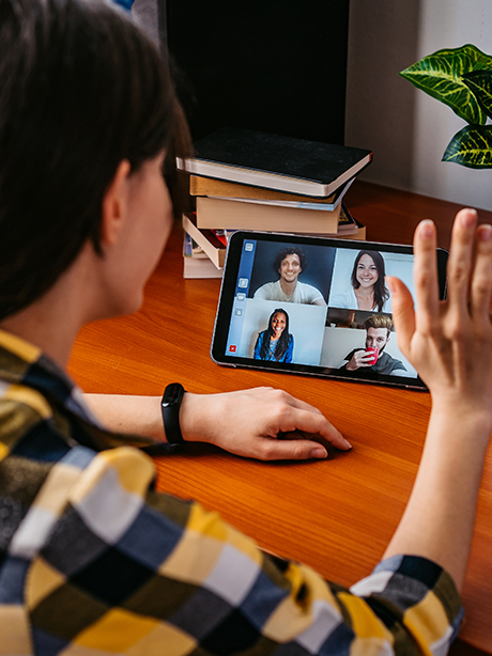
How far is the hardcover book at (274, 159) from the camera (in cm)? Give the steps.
Edge pixels: (194, 143), (360, 170)
Physical span ≈ 24.4 cm
Span in pixels = √((360 - 194)² + (170 - 143)²) = 168 px
Focal length ≈ 810 px
Depth = focal length × physical span / span in pixels = 810 × 24.4 / 168 = 117.6 cm
